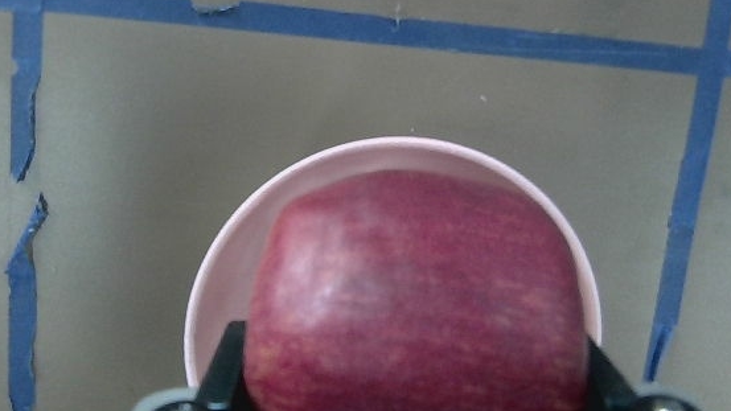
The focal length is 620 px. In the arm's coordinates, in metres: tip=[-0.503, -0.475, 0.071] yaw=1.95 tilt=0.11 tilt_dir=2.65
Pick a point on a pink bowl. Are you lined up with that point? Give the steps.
Pink bowl: at (222, 287)
Spot straight below the gripper: (400, 352)
Gap right in the picture ~ -0.048 m
Gap up in the picture ~ 0.013 m
Picture right, in the arm's axes = (cos(yaw), sin(yaw)) = (cos(1.95), sin(1.95)) = (-0.370, 0.929)
Picture up, in the arm's axes = (-sin(yaw), cos(yaw)) = (-0.929, -0.370)
Move = gap right * picture right + gap up * picture up = -0.048 * (-0.370, 0.929) + 0.013 * (-0.929, -0.370) = (0.006, -0.049) m
Target = tip + move = (-0.503, -0.475) + (0.006, -0.049) = (-0.497, -0.524) m
Distance to move = sqrt(0.006**2 + (-0.049)**2) = 0.049 m
Lined up (within 0.02 m)? 0.049 >= 0.02, so no
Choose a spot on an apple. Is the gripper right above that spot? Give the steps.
Apple: at (417, 353)
Spot straight below the gripper: (400, 352)
Gap right in the picture ~ -0.002 m
Gap up in the picture ~ 0.016 m
Picture right, in the arm's axes = (cos(yaw), sin(yaw)) = (cos(1.95), sin(1.95)) = (-0.370, 0.929)
Picture up, in the arm's axes = (-sin(yaw), cos(yaw)) = (-0.929, -0.370)
Move = gap right * picture right + gap up * picture up = -0.002 * (-0.370, 0.929) + 0.016 * (-0.929, -0.370) = (-0.014, -0.008) m
Target = tip + move = (-0.503, -0.475) + (-0.014, -0.008) = (-0.517, -0.483) m
Distance to move = sqrt((-0.014)**2 + (-0.008)**2) = 0.016 m
Lined up (within 0.02 m)? 0.016 < 0.02, so yes
